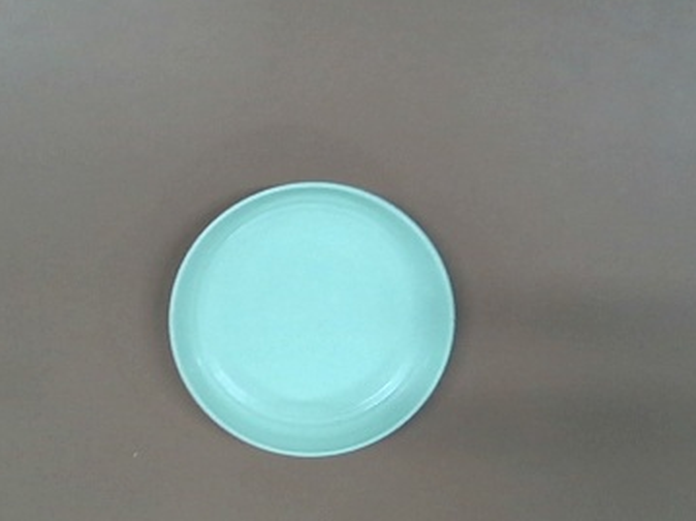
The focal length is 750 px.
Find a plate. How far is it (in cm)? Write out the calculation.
Position in the image: (313, 297)
Endpoints: (169, 319), (454, 319)
Size in pixels = 454 - 169 = 285 px
Real size ≈ 19.9 cm
Depth = focal length * real size / size in pixels = 750 * 19.9 / 285 = 52.4 cm
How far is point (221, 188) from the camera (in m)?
0.527
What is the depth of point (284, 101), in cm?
51.3
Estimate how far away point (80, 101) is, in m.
0.513
